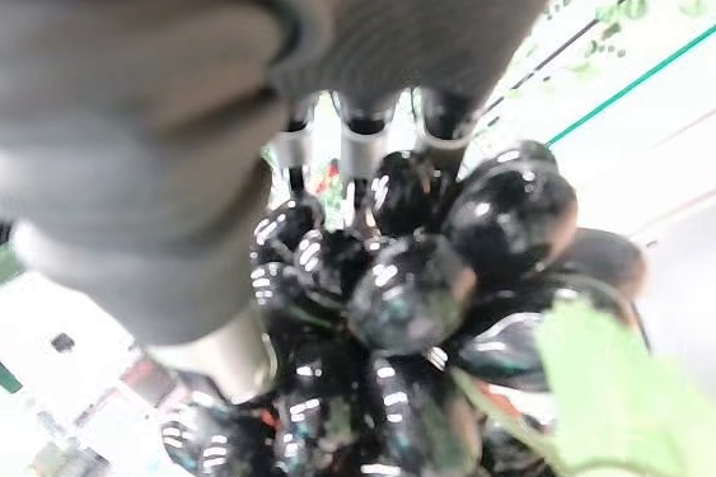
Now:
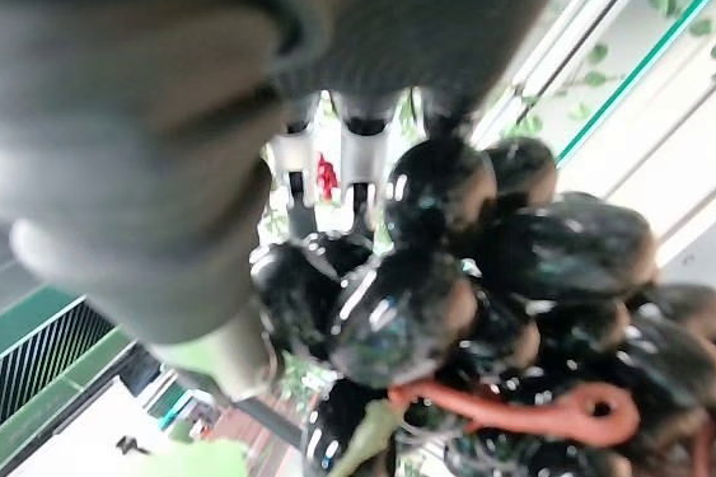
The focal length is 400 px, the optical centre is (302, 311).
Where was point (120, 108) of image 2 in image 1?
on the gripper
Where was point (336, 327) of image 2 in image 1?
moved
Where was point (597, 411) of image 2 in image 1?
moved
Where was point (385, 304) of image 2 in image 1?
moved
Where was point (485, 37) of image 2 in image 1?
on the gripper
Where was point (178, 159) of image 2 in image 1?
on the gripper
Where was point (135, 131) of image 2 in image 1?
on the gripper
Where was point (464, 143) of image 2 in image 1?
on the gripper
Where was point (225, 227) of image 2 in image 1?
on the gripper
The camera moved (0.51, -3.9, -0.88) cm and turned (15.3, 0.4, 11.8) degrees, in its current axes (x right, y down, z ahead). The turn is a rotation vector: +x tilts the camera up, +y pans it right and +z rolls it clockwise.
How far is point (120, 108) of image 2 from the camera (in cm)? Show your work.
In image 1: it moves with the camera, so can't triangulate
Depth ≈ 4.3 cm
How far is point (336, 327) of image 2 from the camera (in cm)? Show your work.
In image 1: it moved, so can't triangulate
Depth ≈ 9.8 cm
